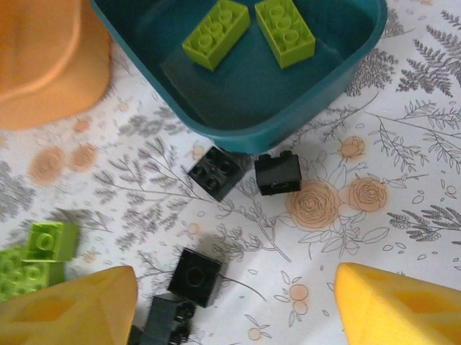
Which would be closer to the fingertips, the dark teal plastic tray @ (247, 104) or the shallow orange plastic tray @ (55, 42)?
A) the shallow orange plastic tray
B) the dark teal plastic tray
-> B
